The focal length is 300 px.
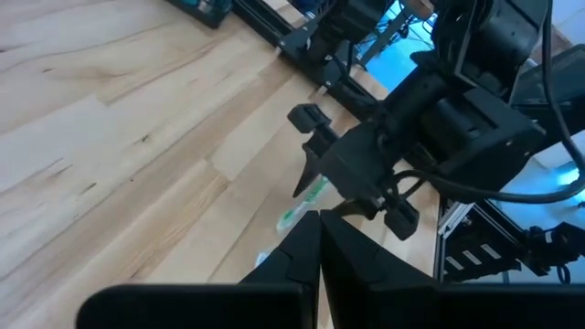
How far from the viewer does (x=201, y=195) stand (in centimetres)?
32.1

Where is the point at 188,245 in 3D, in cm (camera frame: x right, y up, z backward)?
(-10.3, -7.6, -28.7)

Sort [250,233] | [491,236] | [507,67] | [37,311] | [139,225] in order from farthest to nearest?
[491,236]
[250,233]
[139,225]
[507,67]
[37,311]

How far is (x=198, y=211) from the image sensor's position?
1.016ft

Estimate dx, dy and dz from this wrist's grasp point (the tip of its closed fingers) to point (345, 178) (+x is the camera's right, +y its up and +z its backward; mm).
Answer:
(34, 9, -151)

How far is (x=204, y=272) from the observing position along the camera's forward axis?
0.28 m

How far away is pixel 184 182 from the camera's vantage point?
0.32 meters

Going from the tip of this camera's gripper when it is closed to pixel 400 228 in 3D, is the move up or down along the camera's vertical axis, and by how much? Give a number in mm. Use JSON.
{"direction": "down", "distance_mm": 43}

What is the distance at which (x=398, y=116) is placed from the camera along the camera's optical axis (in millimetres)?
274

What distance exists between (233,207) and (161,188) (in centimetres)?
7.8

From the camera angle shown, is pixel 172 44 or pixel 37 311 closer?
pixel 37 311

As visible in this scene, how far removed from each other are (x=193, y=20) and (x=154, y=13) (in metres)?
0.06

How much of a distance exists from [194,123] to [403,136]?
24.4 centimetres

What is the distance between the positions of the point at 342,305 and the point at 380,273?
20mm

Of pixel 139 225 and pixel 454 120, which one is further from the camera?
pixel 139 225

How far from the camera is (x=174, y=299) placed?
0.114 feet

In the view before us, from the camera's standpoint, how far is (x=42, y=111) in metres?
0.28

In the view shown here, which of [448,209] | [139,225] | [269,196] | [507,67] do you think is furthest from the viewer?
[448,209]

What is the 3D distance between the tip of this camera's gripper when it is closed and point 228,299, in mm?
77

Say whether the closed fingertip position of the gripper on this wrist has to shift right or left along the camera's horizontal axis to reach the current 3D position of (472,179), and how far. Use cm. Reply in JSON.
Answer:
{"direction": "right", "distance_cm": 12.4}

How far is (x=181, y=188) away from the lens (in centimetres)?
31.3

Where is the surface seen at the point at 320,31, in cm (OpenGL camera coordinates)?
(4.4, 22.9, -49.7)

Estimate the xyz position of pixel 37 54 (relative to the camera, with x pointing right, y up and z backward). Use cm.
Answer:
(-26.9, 11.9, -30.8)

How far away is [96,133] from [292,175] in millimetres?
230

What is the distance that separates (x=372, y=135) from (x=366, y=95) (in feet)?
1.08

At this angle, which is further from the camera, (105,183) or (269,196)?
(269,196)

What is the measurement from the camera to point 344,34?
1.587ft
